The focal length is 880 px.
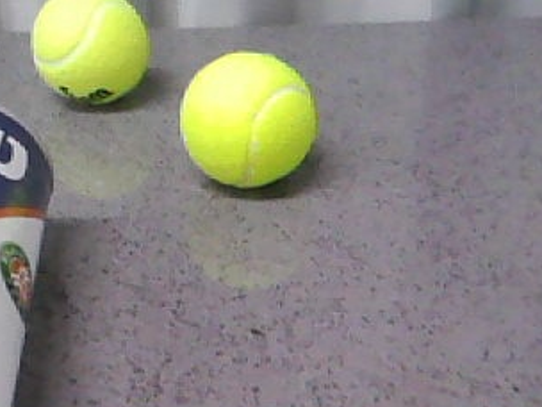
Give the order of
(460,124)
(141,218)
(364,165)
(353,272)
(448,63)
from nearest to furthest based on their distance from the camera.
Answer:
1. (353,272)
2. (141,218)
3. (364,165)
4. (460,124)
5. (448,63)

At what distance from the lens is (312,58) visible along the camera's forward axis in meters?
0.602

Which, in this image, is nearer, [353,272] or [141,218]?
[353,272]

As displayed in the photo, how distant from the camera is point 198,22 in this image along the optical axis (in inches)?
25.80

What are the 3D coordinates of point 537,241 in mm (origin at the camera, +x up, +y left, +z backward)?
(-18, -122, -409)

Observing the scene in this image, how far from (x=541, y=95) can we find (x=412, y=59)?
0.301 feet

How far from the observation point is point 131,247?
397 millimetres

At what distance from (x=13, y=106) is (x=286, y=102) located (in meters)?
0.195

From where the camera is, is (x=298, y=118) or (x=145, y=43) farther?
(x=145, y=43)

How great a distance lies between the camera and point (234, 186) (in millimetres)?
446

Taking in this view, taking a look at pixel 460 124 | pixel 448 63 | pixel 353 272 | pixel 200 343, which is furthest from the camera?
pixel 448 63

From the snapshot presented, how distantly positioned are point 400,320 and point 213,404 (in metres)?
0.089

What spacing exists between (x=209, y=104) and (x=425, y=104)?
17.5cm

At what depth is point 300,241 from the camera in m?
0.404

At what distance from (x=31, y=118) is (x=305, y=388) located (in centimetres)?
27.0

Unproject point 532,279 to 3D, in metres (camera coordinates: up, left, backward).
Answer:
(-0.033, -0.113, -0.383)

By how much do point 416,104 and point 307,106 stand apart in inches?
5.20

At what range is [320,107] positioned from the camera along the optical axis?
53.2 cm

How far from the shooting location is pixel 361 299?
0.368 metres

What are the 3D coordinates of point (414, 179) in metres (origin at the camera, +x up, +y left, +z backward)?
(0.012, -0.074, -0.458)

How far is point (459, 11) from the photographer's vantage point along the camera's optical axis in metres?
0.680

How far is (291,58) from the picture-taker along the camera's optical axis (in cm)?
60.1

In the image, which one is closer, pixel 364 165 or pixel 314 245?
pixel 314 245
